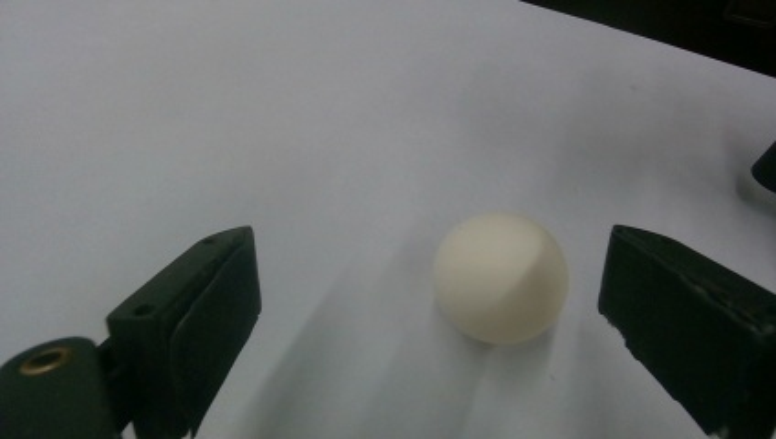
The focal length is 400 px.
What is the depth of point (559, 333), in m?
0.14
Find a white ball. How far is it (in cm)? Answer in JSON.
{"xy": [500, 264], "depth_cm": 11.0}
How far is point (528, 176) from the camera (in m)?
0.19
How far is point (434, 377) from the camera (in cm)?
12.4
